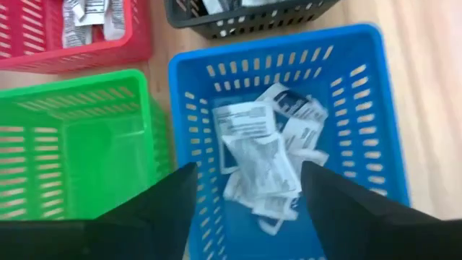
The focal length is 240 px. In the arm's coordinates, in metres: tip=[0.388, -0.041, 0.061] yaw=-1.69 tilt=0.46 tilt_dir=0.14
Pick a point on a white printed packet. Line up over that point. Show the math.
White printed packet: pixel (270, 178)
Where the gripper would land: (254, 164)
Error right in the picture ≈ 0.010 m
Error up in the picture ≈ -0.009 m
Picture right, in the arm's axes = (cos(yaw), sin(yaw)) = (cos(-1.69), sin(-1.69)) = (-0.119, -0.993)
Picture up, in the arm's axes = (-sin(yaw), cos(yaw)) = (0.993, -0.119)
Move = error right × picture right + error up × picture up = 0.010 × (-0.119, -0.993) + (-0.009) × (0.993, -0.119) = (-0.010, -0.009) m
New position = tip + move = (0.388, -0.041) + (-0.010, -0.009) = (0.378, -0.050) m
Length of the move = √((-0.010)² + (-0.009)²) = 0.013 m
Lined up before moving (within 0.02 m)? 0.013 < 0.02, so yes
